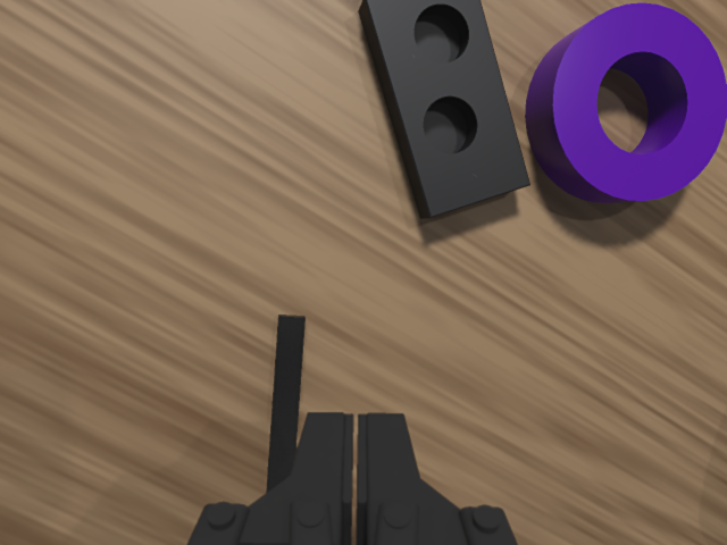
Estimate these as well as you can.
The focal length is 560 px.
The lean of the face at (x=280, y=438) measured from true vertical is 90°.
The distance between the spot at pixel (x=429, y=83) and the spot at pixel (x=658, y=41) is 7.4 cm.
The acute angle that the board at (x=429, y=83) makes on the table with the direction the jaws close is 71°.
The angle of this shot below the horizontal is 79°.
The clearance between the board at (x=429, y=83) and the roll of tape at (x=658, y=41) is 0.9 cm.
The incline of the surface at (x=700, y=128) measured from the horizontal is 0°.
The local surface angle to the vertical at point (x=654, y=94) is 0°.
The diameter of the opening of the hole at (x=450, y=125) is 1.8 cm.
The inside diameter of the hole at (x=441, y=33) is 1.8 cm.
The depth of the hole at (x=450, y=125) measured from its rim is 1.0 cm.
